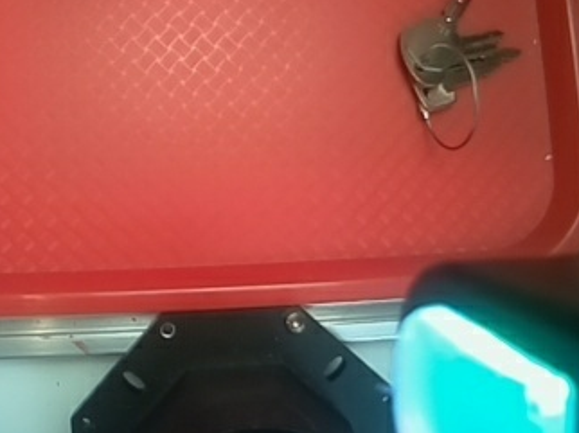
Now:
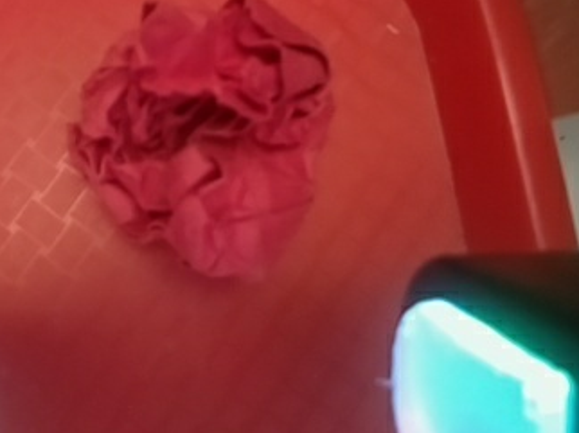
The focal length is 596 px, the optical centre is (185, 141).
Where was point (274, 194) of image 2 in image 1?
out of view
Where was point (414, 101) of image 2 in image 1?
out of view
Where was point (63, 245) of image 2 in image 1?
out of view
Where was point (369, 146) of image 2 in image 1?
out of view
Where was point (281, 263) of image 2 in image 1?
out of view
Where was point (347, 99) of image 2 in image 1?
out of view
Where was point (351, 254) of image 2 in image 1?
out of view
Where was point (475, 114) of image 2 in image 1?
out of view
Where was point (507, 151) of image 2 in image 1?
out of view
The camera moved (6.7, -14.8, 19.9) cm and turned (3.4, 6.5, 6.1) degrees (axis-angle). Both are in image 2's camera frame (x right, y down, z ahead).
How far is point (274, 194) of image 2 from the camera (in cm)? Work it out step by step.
Match in image 1: out of view, so can't triangulate
Depth by eye ~ 10.0 cm
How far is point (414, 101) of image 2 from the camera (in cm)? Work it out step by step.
Match in image 1: out of view, so can't triangulate
Depth by eye ~ 13.8 cm
